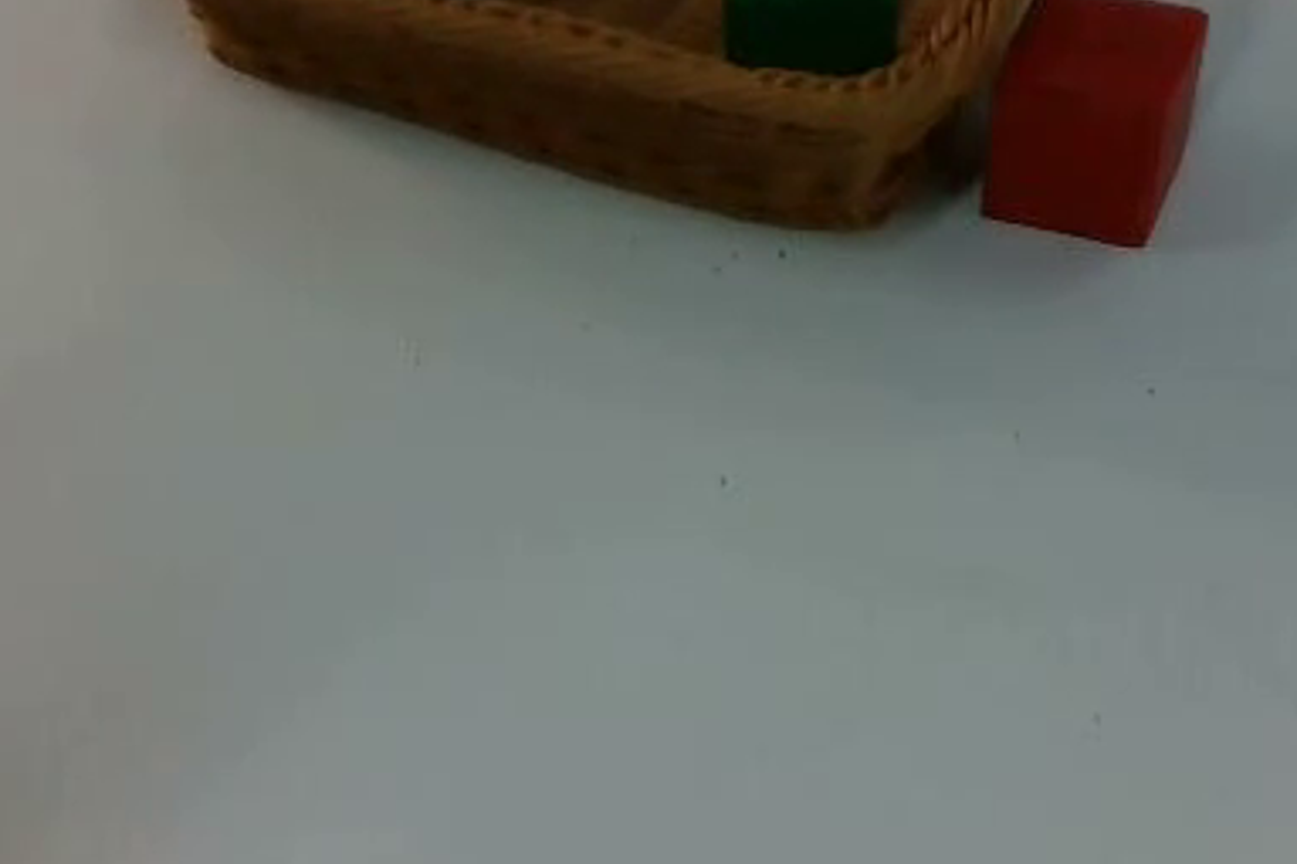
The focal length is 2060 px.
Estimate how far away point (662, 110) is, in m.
0.576
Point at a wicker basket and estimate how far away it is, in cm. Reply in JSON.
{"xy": [594, 72], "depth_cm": 56.0}
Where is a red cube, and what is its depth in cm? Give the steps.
Location: (1092, 113)
Edges: (998, 97), (1185, 131)
Size in pixels = sqrt((1185 - 998)^2 + (131 - 97)^2) = 190 px
True size ≈ 5.2 cm
Distance = focal length * true size / size in pixels = 2060 * 5.2 / 190 = 56.4 cm
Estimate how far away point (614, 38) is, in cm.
56.1
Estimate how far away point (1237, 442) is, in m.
0.540
